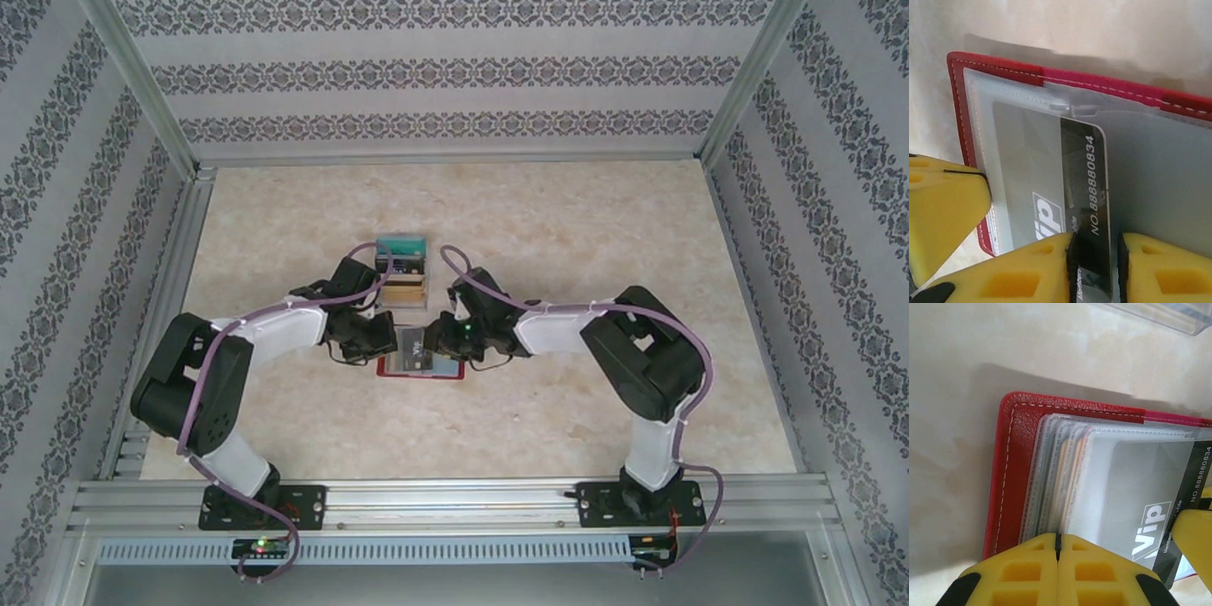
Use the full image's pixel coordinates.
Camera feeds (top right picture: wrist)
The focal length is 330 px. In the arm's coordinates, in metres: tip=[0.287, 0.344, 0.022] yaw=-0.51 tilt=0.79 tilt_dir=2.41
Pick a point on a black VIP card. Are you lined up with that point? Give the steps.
Black VIP card: at (1084, 164)
Spot straight below the gripper: (1099, 248)
Gap right in the picture ~ -0.003 m
Gap up in the picture ~ 0.026 m
Picture right, in the arm's axes = (cos(yaw), sin(yaw)) = (cos(-0.51), sin(-0.51)) = (0.873, -0.488)
Picture up, in the arm's axes = (-sin(yaw), cos(yaw)) = (0.488, 0.873)
Move = gap right * picture right + gap up * picture up = -0.003 * (0.873, -0.488) + 0.026 * (0.488, 0.873) = (0.010, 0.024) m
Goal = tip + move = (0.287, 0.344) + (0.010, 0.024) = (0.297, 0.368) m
Length of the move = sqrt(0.010**2 + 0.024**2) = 0.026 m
Lined up (within 0.02 m)? 0.026 >= 0.02, so no
